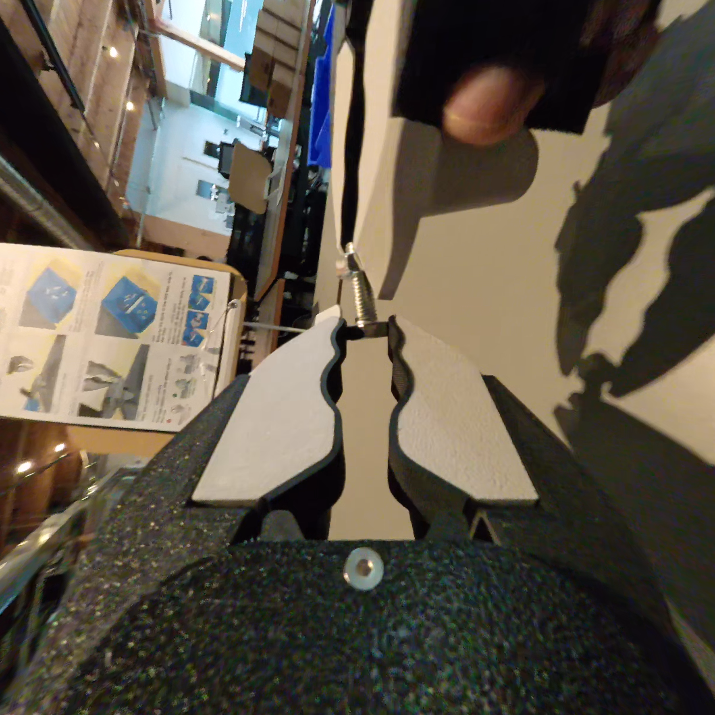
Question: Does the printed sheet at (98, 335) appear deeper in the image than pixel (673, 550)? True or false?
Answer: true

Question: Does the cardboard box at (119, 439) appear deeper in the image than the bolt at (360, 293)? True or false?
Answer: true

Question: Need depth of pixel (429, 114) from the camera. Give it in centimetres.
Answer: Its depth is about 8.1 cm.

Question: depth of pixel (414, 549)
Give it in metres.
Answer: I'd say 0.053 m.

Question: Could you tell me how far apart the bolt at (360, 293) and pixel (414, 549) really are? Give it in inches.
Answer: Somewhere around 3.5 in.

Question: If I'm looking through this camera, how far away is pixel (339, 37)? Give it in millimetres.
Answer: That's 125 mm.

